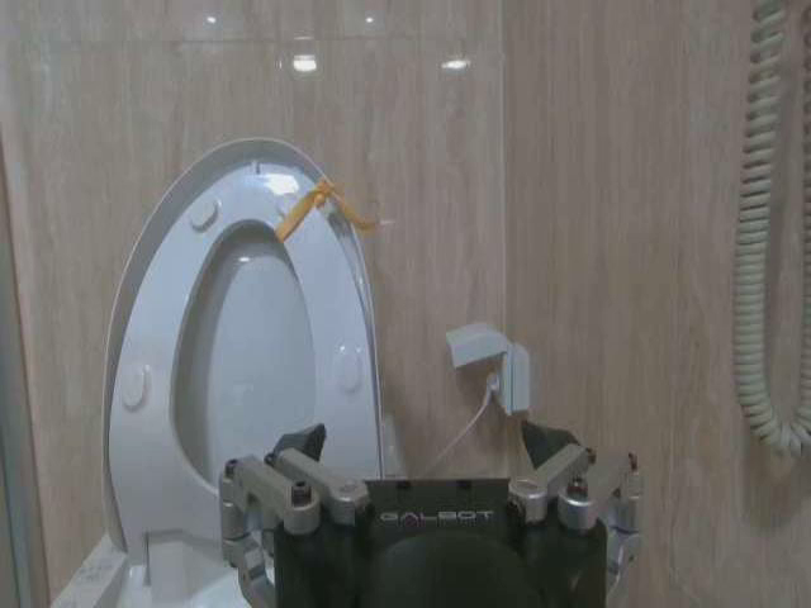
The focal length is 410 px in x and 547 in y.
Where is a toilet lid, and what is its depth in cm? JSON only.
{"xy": [241, 338], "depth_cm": 62.5}
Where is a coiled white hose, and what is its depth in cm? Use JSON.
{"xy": [787, 436], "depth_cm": 27.3}
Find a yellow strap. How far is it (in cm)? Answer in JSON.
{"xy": [325, 190], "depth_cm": 60.6}
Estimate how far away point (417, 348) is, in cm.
94.7
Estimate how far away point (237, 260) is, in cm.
61.8
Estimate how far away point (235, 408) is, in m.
0.623
